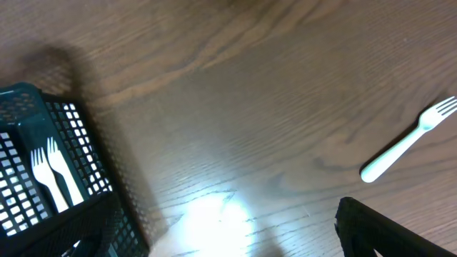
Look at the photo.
Straight-line distance, gripper fingertips to the loose white fork located at column 407, row 139? Approx. 0.342 metres
